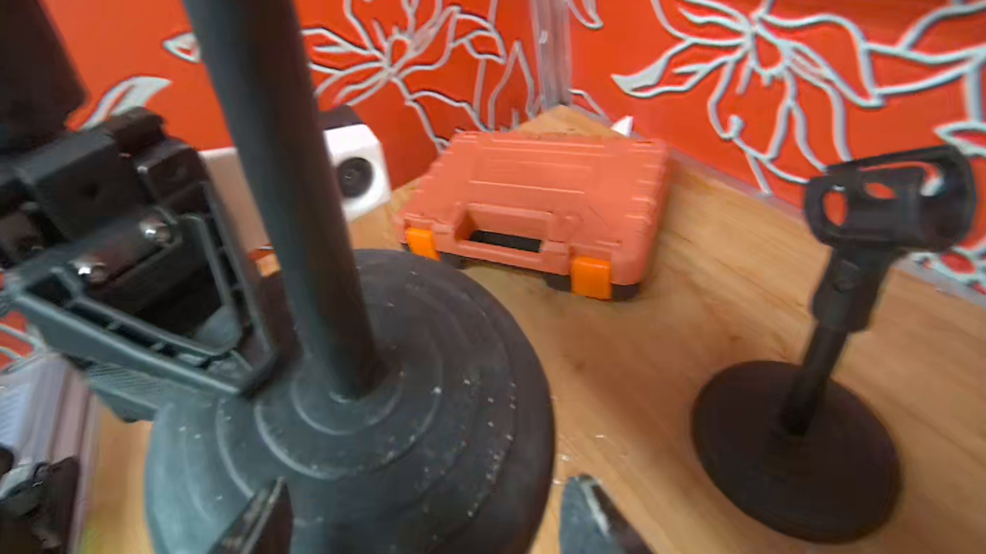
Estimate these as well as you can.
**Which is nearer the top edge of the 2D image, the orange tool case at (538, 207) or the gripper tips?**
The orange tool case at (538, 207).

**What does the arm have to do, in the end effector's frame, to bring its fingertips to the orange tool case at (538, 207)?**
Right: 10.9 cm / down: 11.4 cm / forward: 39.4 cm.

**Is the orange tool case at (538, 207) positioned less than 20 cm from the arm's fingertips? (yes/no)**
No.

